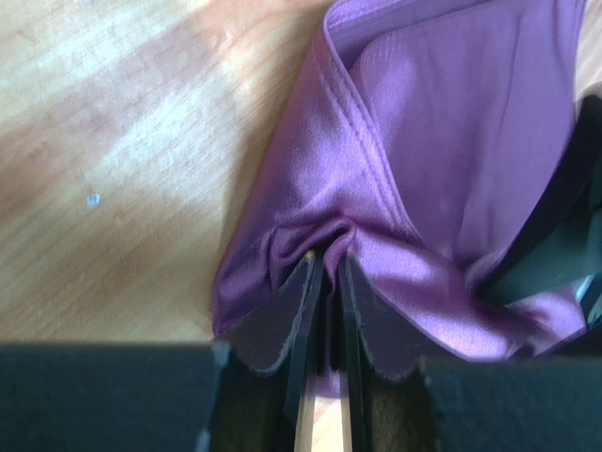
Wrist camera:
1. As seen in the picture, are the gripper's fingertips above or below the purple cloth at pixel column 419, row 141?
below
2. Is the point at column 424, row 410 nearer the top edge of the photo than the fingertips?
no
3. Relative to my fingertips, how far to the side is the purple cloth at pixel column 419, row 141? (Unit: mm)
right: 35 millimeters
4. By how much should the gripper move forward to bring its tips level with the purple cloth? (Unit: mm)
approx. 53 millimeters
